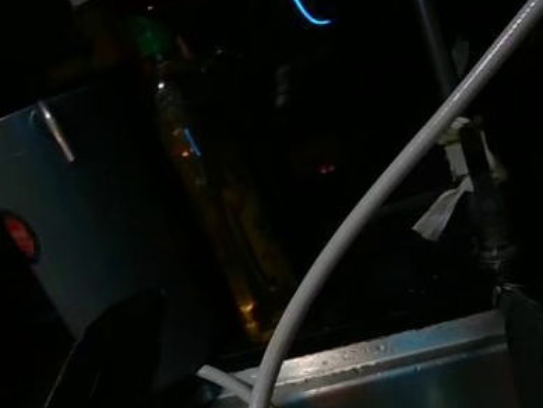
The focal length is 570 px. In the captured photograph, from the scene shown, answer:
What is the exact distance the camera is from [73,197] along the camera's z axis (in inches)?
16.54

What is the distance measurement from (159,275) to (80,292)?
62 mm

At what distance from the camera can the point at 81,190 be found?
421 millimetres

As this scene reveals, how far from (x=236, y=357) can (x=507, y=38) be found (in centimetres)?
31.5

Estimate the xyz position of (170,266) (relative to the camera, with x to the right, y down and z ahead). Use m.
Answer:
(-0.082, 0.051, 0.466)

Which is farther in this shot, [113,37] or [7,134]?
[113,37]

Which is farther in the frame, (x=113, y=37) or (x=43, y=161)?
(x=113, y=37)

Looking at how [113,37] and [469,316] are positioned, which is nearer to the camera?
[469,316]

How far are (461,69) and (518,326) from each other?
1.203ft

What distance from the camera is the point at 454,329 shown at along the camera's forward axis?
0.410m

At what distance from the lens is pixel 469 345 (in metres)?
0.397

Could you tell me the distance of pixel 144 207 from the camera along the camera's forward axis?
0.452m

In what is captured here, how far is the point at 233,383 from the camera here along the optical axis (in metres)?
0.449

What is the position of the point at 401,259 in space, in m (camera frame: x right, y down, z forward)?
(0.117, 0.049, 0.505)

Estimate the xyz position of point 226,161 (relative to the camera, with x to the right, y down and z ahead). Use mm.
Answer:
(-35, -34, 447)

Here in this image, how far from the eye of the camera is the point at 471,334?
40.1cm

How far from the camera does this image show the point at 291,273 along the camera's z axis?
485mm

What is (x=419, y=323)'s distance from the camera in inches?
16.78

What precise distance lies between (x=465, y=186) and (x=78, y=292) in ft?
0.993

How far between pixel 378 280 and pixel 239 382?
14.9 centimetres

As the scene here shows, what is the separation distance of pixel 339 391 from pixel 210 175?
194 mm
